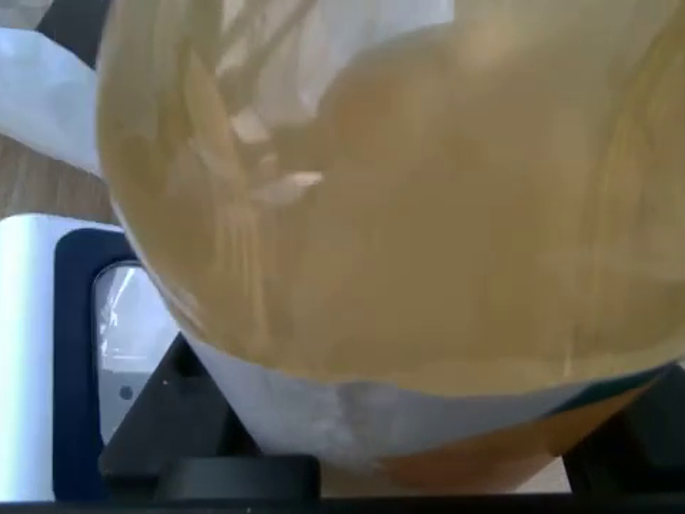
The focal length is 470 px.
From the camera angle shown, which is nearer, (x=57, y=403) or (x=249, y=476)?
(x=249, y=476)

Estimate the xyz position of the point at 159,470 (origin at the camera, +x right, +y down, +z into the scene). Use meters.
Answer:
(-0.026, 0.031, 0.067)

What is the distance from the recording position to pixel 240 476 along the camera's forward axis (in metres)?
0.064

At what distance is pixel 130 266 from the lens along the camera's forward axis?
0.159 m

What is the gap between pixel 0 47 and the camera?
145 mm

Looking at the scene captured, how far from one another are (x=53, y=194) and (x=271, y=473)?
20.4 centimetres

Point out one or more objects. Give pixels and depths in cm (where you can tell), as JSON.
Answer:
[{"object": "bottle", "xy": [438, 200]}, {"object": "scanner", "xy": [24, 343], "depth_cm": 12.7}]

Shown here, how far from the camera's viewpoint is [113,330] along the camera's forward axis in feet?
0.472

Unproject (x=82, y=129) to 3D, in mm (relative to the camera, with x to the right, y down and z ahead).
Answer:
(-95, -47, 171)

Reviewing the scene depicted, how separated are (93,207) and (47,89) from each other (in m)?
0.081

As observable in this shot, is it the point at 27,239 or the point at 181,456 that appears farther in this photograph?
the point at 27,239

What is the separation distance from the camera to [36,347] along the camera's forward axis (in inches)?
5.02

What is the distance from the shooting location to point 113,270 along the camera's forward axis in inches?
6.05

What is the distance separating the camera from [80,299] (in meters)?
0.141

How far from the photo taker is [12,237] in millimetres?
142

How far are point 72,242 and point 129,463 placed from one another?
10.2 centimetres

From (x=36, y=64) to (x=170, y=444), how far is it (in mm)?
143

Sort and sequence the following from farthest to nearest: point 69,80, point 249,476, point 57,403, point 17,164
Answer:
1. point 17,164
2. point 69,80
3. point 57,403
4. point 249,476
